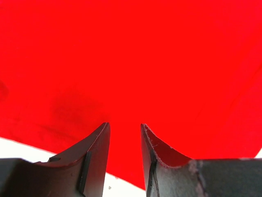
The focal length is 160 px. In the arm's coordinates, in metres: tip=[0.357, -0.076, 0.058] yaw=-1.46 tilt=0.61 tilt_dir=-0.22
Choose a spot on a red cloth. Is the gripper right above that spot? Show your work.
Red cloth: pixel (135, 61)
Going straight down, the gripper lands at: (118, 111)
Error right in the image ≈ 0.019 m
Error up in the image ≈ 0.057 m
Image right, in the arm's axes = (cos(yaw), sin(yaw)) = (cos(-1.46), sin(-1.46)) = (0.111, -0.994)
Image up, in the arm's axes = (-sin(yaw), cos(yaw)) = (0.994, 0.111)
Move = error right * image right + error up * image up = 0.019 * (0.111, -0.994) + 0.057 * (0.994, 0.111) = (0.059, -0.013) m
Goal = tip + move = (0.357, -0.076) + (0.059, -0.013) = (0.416, -0.089) m
Length of the move = sqrt(0.059^2 + (-0.013)^2) = 0.060 m
Lined up (within 0.02 m)? 0.060 >= 0.02, so no
